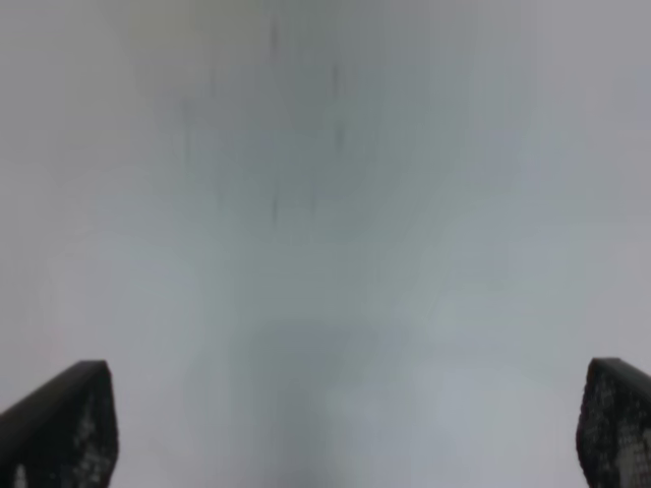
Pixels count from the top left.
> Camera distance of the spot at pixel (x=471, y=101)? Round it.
31 cm
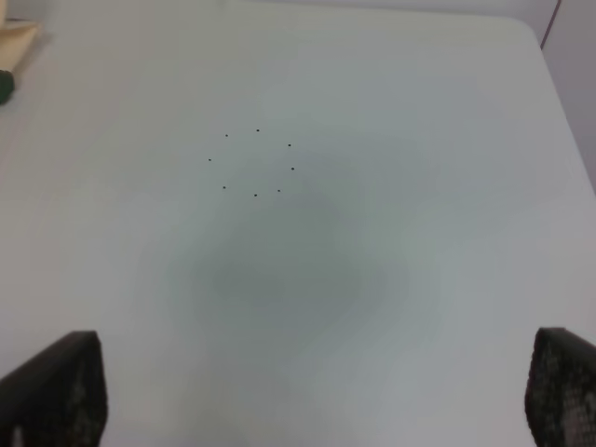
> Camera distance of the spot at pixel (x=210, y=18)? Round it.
69 cm
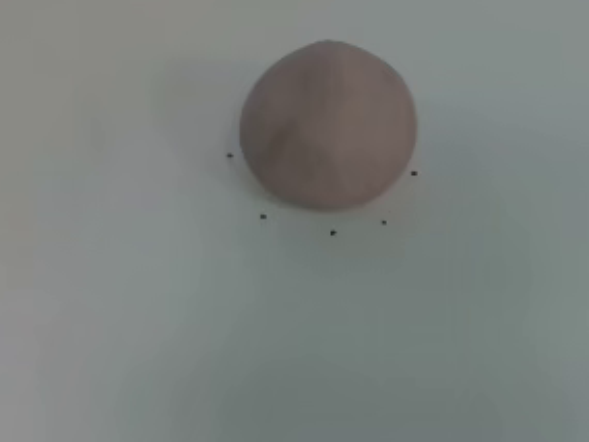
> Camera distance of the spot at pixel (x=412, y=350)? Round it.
46 cm
